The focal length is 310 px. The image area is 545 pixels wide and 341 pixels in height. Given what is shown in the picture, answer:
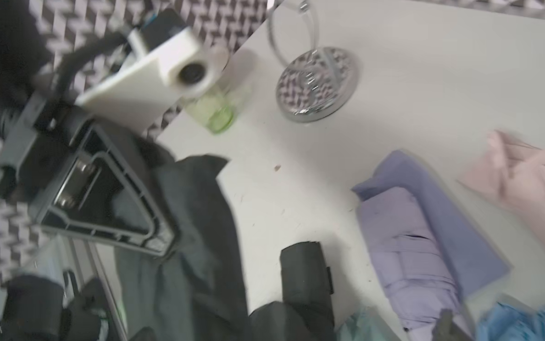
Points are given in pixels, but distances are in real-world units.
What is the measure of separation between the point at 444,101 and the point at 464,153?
82mm

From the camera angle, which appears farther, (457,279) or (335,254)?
(335,254)

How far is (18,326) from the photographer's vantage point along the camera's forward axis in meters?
0.363

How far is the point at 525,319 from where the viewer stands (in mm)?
259

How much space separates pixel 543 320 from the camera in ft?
0.805

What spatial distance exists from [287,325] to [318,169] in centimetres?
22.4

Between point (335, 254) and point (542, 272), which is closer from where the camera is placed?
point (542, 272)

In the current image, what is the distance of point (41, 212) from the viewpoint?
180 mm

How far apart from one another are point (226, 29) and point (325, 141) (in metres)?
0.430

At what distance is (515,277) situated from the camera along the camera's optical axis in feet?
0.976

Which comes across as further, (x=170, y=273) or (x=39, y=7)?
(x=39, y=7)

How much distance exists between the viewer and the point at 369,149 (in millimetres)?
433

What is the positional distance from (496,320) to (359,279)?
0.408 ft

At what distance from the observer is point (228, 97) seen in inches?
25.05

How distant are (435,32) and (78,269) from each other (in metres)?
0.740

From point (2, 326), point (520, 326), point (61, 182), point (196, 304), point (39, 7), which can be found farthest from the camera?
point (39, 7)

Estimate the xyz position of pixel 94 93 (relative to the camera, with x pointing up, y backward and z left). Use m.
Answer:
(0.048, -0.201, 0.118)

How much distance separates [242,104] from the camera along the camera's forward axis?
0.604m

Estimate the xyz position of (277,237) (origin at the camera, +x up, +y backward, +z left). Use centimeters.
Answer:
(-8.5, -41.9, -0.8)

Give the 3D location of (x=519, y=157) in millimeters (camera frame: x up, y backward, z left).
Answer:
(14, -336, -267)

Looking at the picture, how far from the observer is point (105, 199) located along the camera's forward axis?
19.3 cm

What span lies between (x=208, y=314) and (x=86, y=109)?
14.7 centimetres

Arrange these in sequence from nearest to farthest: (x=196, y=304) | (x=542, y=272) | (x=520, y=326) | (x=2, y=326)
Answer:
(x=196, y=304) < (x=520, y=326) < (x=542, y=272) < (x=2, y=326)
